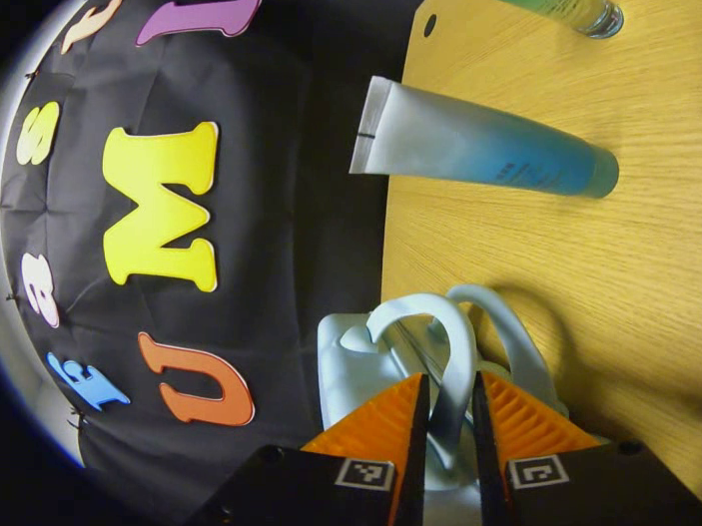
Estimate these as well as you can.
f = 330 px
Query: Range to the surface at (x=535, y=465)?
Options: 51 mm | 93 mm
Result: 51 mm
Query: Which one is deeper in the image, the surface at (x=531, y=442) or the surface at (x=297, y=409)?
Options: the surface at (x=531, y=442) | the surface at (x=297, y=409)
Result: the surface at (x=297, y=409)
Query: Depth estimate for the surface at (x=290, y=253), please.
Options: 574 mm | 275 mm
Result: 574 mm
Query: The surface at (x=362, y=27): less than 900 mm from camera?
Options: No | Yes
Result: Yes
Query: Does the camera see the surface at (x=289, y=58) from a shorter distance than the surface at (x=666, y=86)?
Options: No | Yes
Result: No
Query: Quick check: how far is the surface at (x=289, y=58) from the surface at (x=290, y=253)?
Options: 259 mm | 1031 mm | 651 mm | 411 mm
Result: 411 mm
